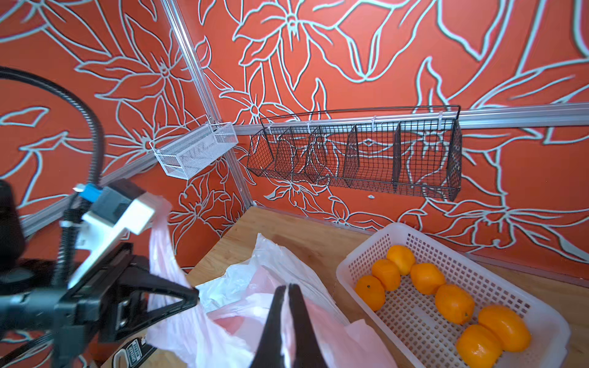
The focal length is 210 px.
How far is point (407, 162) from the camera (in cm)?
58.3
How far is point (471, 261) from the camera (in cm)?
48.4
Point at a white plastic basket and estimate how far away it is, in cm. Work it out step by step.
Location: (189, 154)
Endpoints: (161, 164), (232, 126)
Apparent size = √((232 − 161)² + (164 − 126)²) = 81 px
Real size ≈ 28.1 cm
Distance from the camera = focal length × real size ÷ apparent size = 210 × 28.1 ÷ 81 = 72.9 cm
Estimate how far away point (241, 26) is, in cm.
62.5
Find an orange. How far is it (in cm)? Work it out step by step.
Location: (498, 317)
Endpoints: (497, 335), (518, 316)
Apparent size = √((518 − 497)² + (335 − 316)²) = 28 px
Real size ≈ 5.5 cm
Distance from the camera = focal length × real size ÷ apparent size = 210 × 5.5 ÷ 28 = 41.2 cm
